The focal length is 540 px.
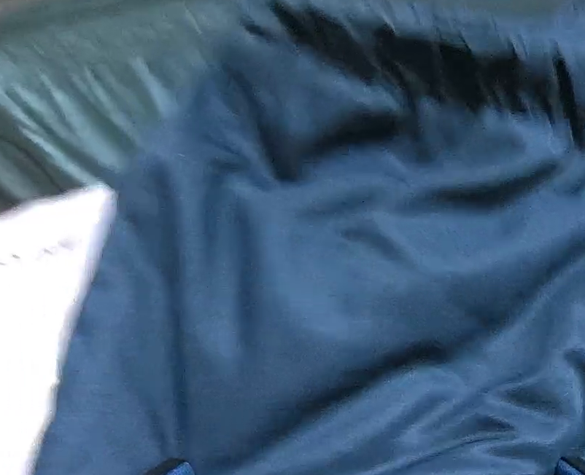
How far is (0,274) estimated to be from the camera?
263mm

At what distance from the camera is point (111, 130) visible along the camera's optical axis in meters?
0.900

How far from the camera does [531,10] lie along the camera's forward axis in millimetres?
546

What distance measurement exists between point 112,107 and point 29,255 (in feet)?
2.158

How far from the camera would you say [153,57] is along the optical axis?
765 millimetres

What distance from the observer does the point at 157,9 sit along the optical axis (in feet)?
2.274

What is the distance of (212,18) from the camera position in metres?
0.689

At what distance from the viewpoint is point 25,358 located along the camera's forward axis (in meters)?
0.227

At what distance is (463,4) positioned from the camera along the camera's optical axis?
1.880ft

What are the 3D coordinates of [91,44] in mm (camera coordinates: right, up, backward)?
(-312, 305, -760)

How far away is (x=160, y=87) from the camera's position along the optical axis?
80.9 cm

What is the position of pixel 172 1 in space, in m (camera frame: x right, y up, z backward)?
(-0.168, 0.323, -0.678)

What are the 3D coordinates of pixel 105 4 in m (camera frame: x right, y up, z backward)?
(-0.273, 0.341, -0.699)
